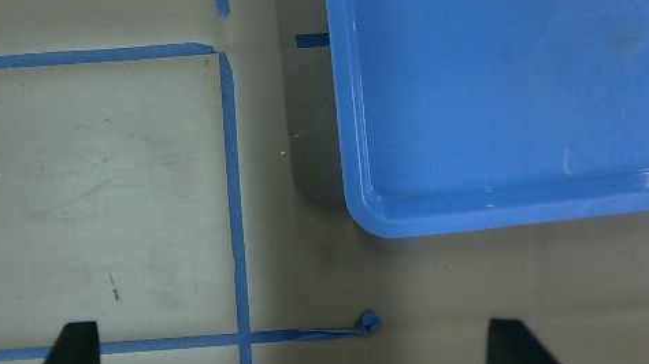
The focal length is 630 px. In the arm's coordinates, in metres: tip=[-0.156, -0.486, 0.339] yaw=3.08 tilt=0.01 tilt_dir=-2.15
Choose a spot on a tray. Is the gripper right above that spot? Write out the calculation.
Tray: pixel (504, 0)
Where the gripper would land: (261, 128)
Offset right in the image ~ 0.189 m
Offset up in the image ~ 0.100 m
Image right, in the arm's axes = (cos(yaw), sin(yaw)) = (cos(3.08), sin(3.08)) = (-0.998, 0.062)
Image up, in the arm's axes = (-sin(yaw), cos(yaw)) = (-0.062, -0.998)
Move = offset right * image right + offset up * image up = 0.189 * (-0.998, 0.062) + 0.100 * (-0.062, -0.998) = (-0.195, -0.088) m
Target = tip + move = (-0.156, -0.486) + (-0.195, -0.088) = (-0.351, -0.574) m
Distance to move = sqrt((-0.195)**2 + (-0.088)**2) = 0.214 m
Lined up (within 0.02 m)? 0.214 >= 0.02, so no
